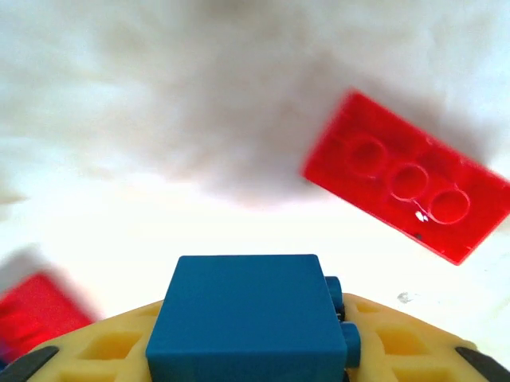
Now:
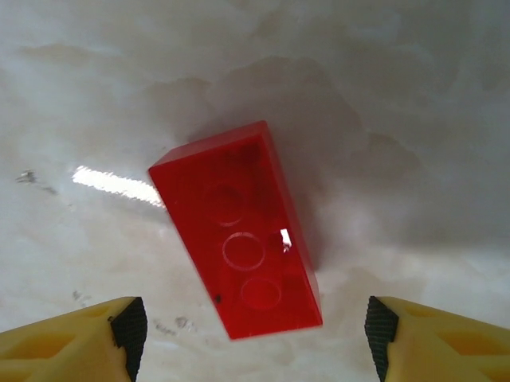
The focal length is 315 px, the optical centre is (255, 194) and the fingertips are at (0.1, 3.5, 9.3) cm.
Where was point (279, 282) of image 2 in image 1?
[457, 187]
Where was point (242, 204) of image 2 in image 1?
[381, 148]
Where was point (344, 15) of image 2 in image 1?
out of view
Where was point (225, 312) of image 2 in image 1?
[431, 243]
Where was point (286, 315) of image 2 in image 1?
[487, 209]
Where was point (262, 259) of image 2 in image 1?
[427, 177]
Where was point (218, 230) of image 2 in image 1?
[376, 181]
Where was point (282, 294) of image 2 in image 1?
[468, 195]
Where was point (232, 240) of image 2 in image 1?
[393, 180]
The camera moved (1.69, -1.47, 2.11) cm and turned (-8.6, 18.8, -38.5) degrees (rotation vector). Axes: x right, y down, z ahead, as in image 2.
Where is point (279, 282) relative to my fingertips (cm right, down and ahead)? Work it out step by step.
In image 1: (457, 187)
Lens distortion: small
With the camera's turn undone = (457, 187) rotated by (8.6, -18.8, 38.5) degrees = (319, 226)
Shift in y = 226 - 282 = -56 px
Pixels from centre = 226 - 194 = 32 px
Depth = (focal length · move down - pixels from centre · move ahead) / shift = (315 · (-1.47) - 32 · 2.11) / (-56) = (-463.05 - 67.52) / (-56) = -530.57 / (-56) = 9.5 cm
Right of the camera = (x - centre x) · depth / focal length = (279 - 255) · 9.5 / 315 = 0.7 cm
Down from the camera = (y - centre y) · depth / focal length = (282 - 194) · 9.5 / 315 = 2.7 cm
From the fingertips = (right, down, depth) - fingertips = (0.7, 2.7, 9.5) - (0.1, 3.5, 9.3) = (0.6, -0.8, 0.2) cm
Would the fingertips close on that exact spot? yes
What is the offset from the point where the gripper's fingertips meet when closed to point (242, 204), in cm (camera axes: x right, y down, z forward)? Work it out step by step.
In image 1: (381, 148)
Lens distortion: small
With the camera's turn undone = (381, 148) rotated by (8.6, -18.8, 38.5) degrees = (295, 159)
Shift in x = 295 - 242 = 53 px
Pixels from centre = 295 - 255 = 40 px
Depth = (focal length · move right - pixels from centre · move ahead) / shift = (315 · 1.69 - 40 · 2.11) / 53 = (532.35 - 84.4) / 53 = 447.95 / 53 = 8.5 cm
Right of the camera = (x - centre x) · depth / focal length = (242 - 255) · 8.5 / 315 = -0.4 cm
Down from the camera = (y - centre y) · depth / focal length = (204 - 194) · 8.5 / 315 = 0.3 cm
From the fingertips = (right, down, depth) - fingertips = (-0.4, 0.3, 8.5) - (0.1, 3.5, 9.3) = (-0.5, -3.2, -0.8) cm
Would the fingertips close on that exact spot? no
